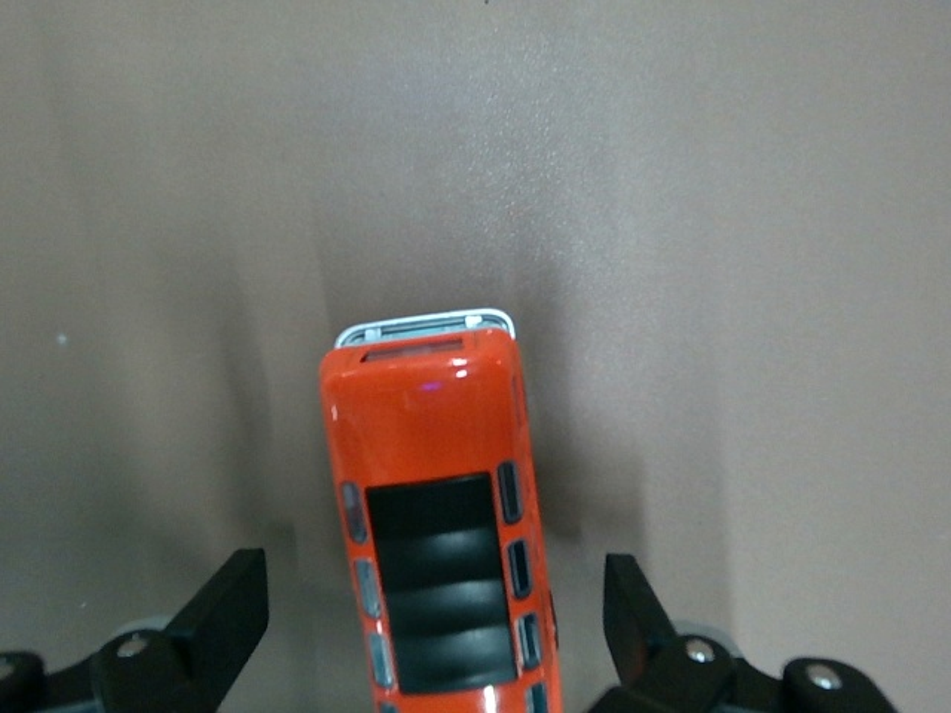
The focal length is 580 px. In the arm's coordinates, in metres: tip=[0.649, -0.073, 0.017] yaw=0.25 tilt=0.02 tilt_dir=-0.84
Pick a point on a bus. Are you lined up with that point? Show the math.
Bus: pixel (439, 519)
Going straight down, the gripper lands at: (441, 568)
Error right in the image ≈ 0.001 m
Error up in the image ≈ 0.029 m
Image right, in the arm's axes = (cos(yaw), sin(yaw)) = (cos(0.25), sin(0.25)) = (0.969, 0.247)
Image up, in the arm's axes = (-sin(yaw), cos(yaw)) = (-0.247, 0.969)
Move = error right × image right + error up × image up = 0.001 × (0.969, 0.247) + 0.029 × (-0.247, 0.969) = (-0.006, 0.028) m
Goal = tip + move = (0.649, -0.073) + (-0.006, 0.028) = (0.643, -0.045) m
Distance to move = √((-0.006)² + 0.028²) = 0.029 m
Lined up (within 0.02 m)? 0.029 ≥ 0.02, so no
